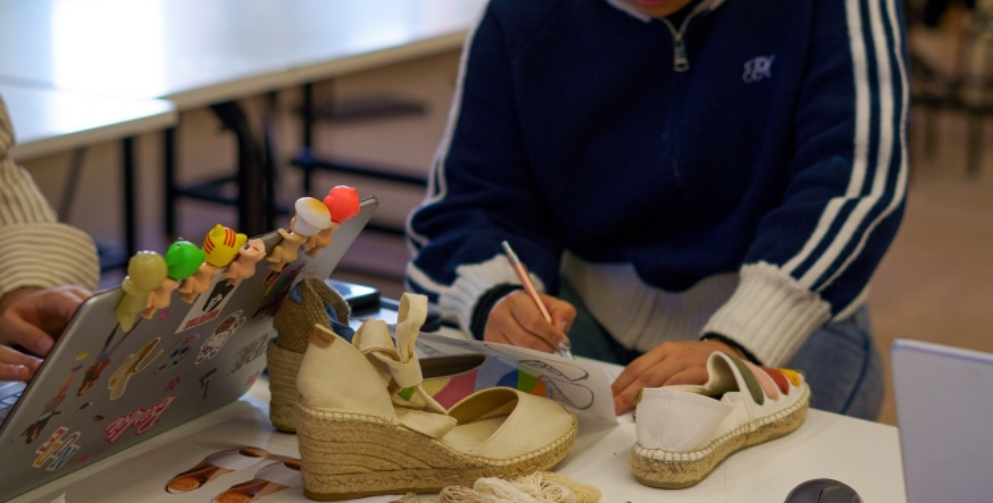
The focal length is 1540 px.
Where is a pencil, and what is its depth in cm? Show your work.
Position in the image: (534, 294)
Edge pixels: (503, 241), (569, 358)
Span in the image = sqrt((569 - 503)**2 + (358 - 241)**2) = 134 px
True span ~ 13.5 cm
Distance = focal length * true span / span in the image = 1540 * 13.5 / 134 = 155.1 cm
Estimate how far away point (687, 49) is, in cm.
172.6
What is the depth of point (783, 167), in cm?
169.6
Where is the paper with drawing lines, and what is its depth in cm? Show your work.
Position in the image: (534, 375)
Edge pixels: (391, 327), (611, 399)
Span in the image = sqrt((611 - 391)**2 + (399 - 327)**2) = 231 px
True span ~ 19.9 cm
Distance = focal length * true span / span in the image = 1540 * 19.9 / 231 = 132.7 cm
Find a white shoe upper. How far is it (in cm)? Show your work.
Position in the image: (716, 407)
Edge pixels: (636, 429), (805, 381)
Span in the image = sqrt((805 - 636)**2 + (429 - 381)**2) = 176 px
True span ~ 14.6 cm
Distance = focal length * true span / span in the image = 1540 * 14.6 / 176 = 127.8 cm
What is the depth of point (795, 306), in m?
1.532
